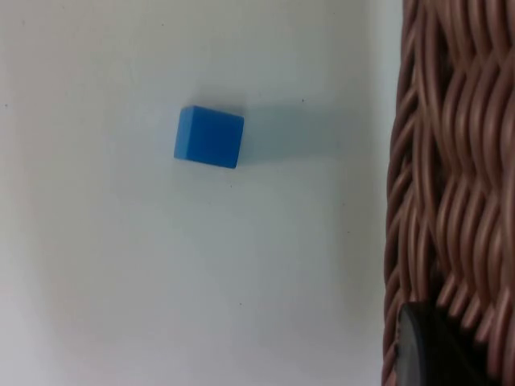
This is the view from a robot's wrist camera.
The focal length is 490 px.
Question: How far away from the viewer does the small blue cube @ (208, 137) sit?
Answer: 26.3 cm

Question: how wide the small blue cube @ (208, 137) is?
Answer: 3.7 cm

